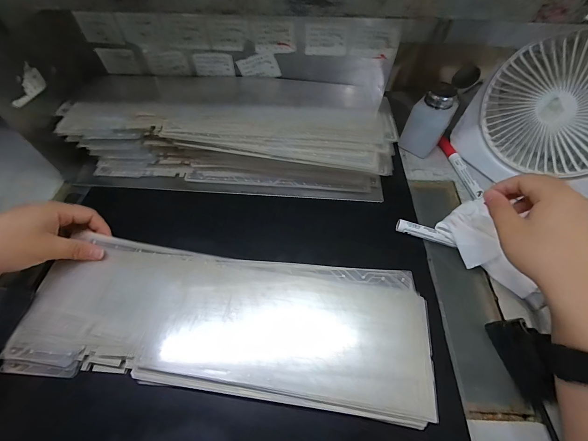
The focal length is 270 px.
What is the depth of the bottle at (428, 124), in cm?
41.6
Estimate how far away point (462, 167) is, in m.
0.415
